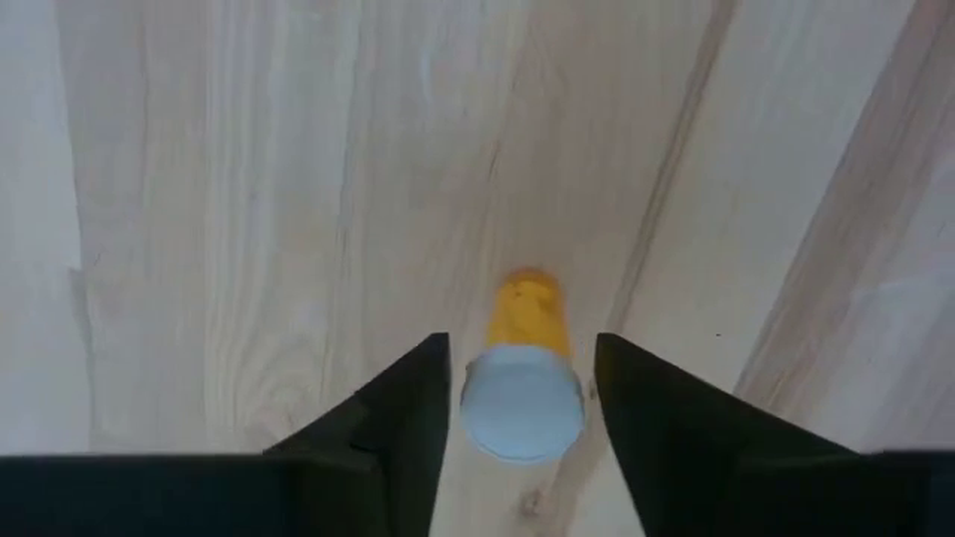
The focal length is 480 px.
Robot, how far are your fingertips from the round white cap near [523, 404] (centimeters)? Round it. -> 1 cm
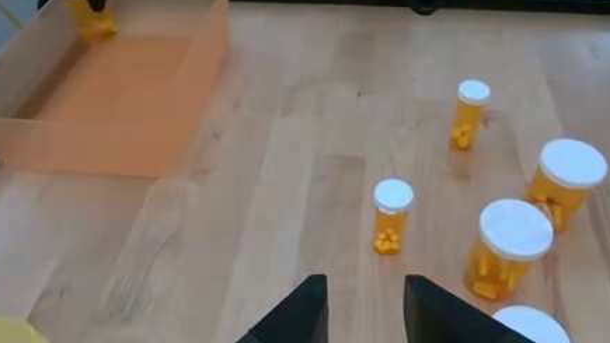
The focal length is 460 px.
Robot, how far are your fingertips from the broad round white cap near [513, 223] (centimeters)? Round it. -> 21 cm
